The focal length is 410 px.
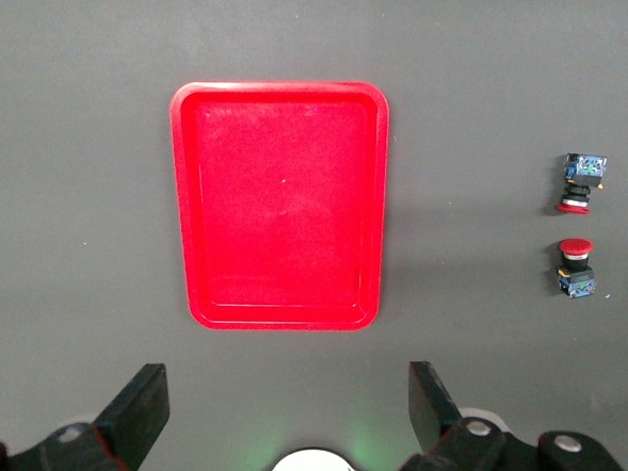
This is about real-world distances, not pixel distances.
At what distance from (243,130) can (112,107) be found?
169 mm

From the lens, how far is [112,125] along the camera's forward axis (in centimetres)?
52.9

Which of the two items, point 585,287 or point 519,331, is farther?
point 519,331

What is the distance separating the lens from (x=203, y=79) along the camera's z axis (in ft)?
1.676

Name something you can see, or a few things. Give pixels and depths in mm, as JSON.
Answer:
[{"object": "red tray", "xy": [279, 90], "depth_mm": 496}]

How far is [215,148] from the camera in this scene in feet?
1.759

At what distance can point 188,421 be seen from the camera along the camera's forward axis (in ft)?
2.200

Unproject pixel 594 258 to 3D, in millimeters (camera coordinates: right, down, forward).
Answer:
(396, 32, 577)

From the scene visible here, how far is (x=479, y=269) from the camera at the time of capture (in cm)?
58.4

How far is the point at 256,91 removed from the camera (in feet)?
1.632

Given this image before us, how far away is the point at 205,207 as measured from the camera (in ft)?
1.838

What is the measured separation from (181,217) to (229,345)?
21.1 cm

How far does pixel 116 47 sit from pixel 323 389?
55.7cm

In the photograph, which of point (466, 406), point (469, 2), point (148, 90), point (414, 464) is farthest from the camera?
point (466, 406)

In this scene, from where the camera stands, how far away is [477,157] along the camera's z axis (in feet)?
1.759

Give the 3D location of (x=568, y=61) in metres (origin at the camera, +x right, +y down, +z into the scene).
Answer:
(0.312, -0.214, 0.500)

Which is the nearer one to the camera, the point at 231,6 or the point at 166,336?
the point at 231,6

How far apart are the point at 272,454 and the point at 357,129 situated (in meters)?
0.542
